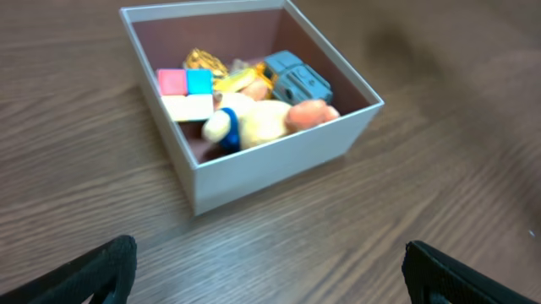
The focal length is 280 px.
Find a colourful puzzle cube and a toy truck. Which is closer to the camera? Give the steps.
Colourful puzzle cube: at (172, 76), depth ≈ 25.5 cm
Toy truck: at (297, 84), depth ≈ 28.5 cm
Compare the depths: 25.5 < 28.5
Closer: colourful puzzle cube
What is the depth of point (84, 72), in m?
0.32
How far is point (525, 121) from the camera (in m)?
0.47
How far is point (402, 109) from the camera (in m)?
0.41
